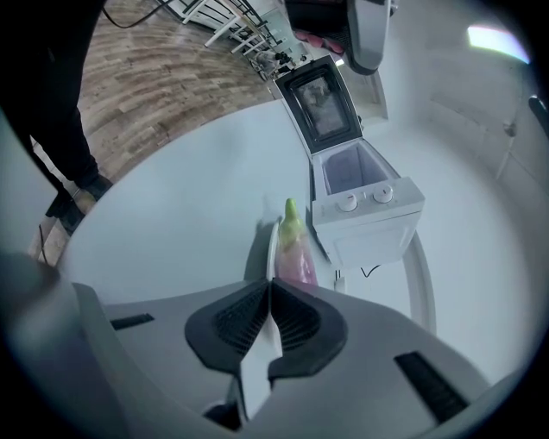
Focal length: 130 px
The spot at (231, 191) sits 12cm from the camera.
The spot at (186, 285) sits 7cm from the camera.
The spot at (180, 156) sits 8cm from the camera.
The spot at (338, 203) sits 26cm from the camera.
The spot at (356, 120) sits 39cm from the camera.
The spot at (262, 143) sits 20cm from the camera.
